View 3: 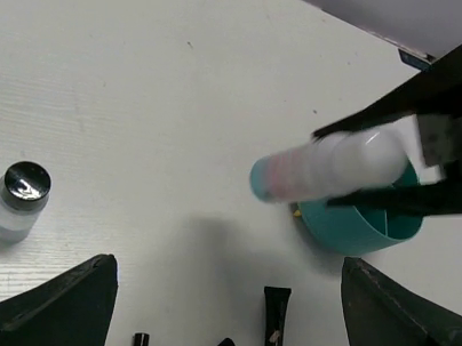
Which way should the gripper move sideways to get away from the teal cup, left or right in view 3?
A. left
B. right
A
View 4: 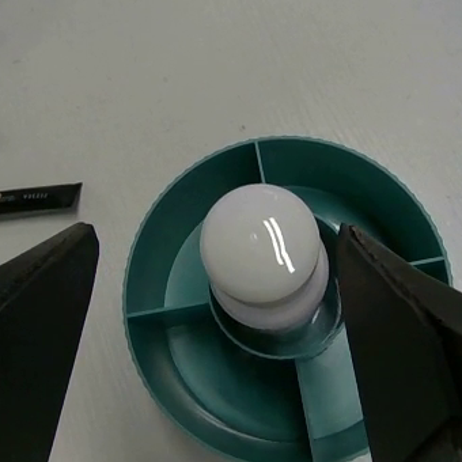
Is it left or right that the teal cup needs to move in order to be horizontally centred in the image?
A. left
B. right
B
